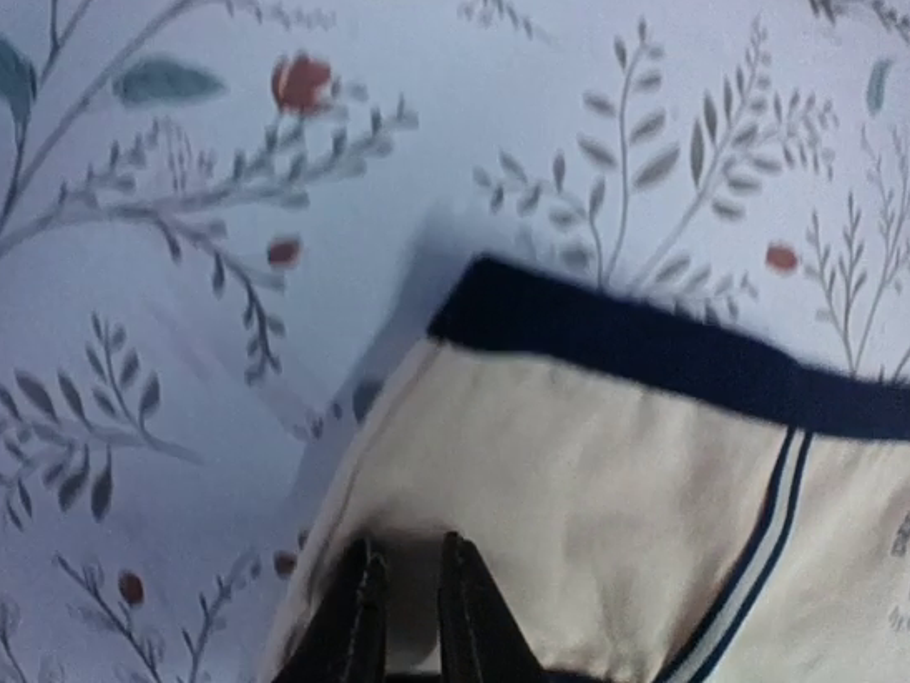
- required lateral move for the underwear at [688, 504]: Right.
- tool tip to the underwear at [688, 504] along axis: 0.6 centimetres.
